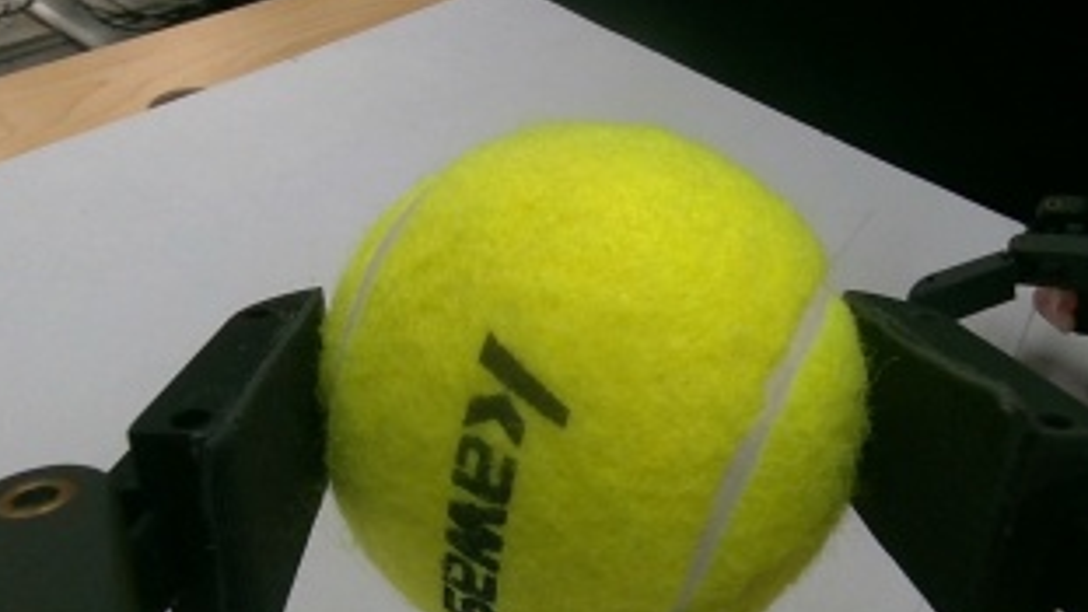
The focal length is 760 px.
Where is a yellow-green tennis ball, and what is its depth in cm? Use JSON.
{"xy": [596, 372], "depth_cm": 7.6}
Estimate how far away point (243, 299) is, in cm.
29.2
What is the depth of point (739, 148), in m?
0.43
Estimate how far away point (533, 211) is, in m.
0.08
